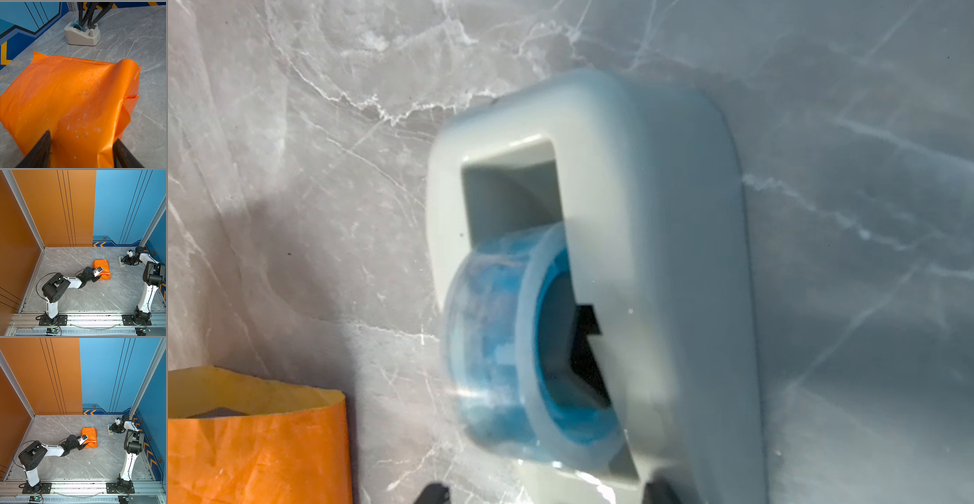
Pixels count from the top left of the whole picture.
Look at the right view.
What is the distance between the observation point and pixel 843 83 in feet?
0.334

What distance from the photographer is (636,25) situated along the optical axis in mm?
123

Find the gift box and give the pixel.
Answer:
(217, 413)

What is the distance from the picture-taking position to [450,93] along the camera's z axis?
160mm

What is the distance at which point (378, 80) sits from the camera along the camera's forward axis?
179 millimetres

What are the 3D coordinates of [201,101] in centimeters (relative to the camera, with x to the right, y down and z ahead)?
(-21.5, -8.2, 26.1)

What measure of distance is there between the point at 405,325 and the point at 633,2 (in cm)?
13.7

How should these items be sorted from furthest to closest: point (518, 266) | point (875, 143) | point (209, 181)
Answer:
point (209, 181), point (875, 143), point (518, 266)

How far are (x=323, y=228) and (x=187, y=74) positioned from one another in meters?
0.157

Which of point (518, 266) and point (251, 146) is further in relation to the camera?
point (251, 146)

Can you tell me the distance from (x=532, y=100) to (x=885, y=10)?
0.073m

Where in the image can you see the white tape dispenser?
(672,266)

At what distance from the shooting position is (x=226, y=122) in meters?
0.248

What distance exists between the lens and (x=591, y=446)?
0.284 ft

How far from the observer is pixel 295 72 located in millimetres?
208

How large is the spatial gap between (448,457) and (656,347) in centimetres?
13.0

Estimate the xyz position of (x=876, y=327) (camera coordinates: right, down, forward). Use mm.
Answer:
(64, 15, 104)

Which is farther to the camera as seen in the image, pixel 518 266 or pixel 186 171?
pixel 186 171

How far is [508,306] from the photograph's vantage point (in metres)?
0.078
